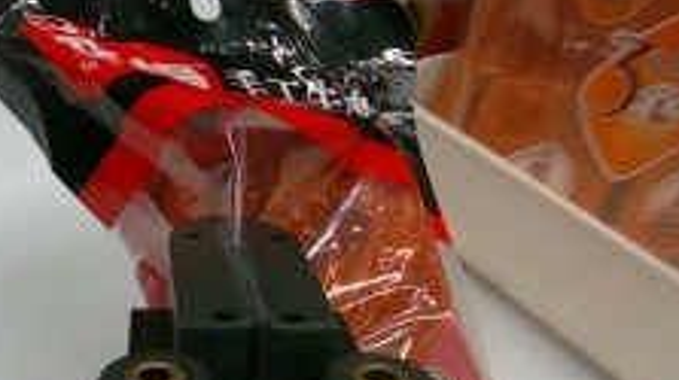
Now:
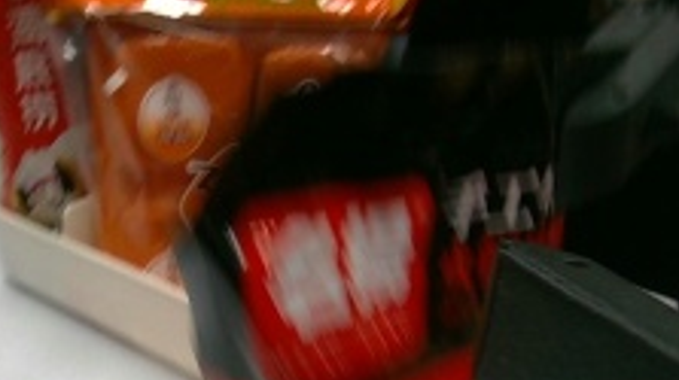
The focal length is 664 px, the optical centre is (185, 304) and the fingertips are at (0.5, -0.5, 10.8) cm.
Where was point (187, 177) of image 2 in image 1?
[603, 49]
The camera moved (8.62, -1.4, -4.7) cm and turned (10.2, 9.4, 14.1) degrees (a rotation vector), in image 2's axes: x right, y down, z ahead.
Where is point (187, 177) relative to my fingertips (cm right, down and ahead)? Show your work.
In image 1: (603, 49)
Lens distortion: small
Corrected for the turn = (603, 49) rotated by (-10.2, -9.4, -14.1) degrees = (397, 122)
Disparity in x = 397 - 187 = 210 px
Pixels from centre = 397 - 185 = 212 px
Depth = (focal length * move right - pixels from centre * move ahead) / disparity = (664 * 8.62 - 212 * (-4.7)) / 210 = (5723.68 - (-996.4)) / 210 = 6720.08 / 210 = 32.0 cm
Right of the camera = (x - centre x) * depth / focal length = (187 - 185) * 32.0 / 664 = 0.1 cm
Down from the camera = (y - centre y) * depth / focal length = (177 - 304) * 32.0 / 664 = -6.1 cm
From the fingertips = (right, down, depth) - fingertips = (0.1, -6.1, 32.0) - (0.5, -0.5, 10.8) = (-0.4, -5.6, 21.2) cm
Between the fingers? no
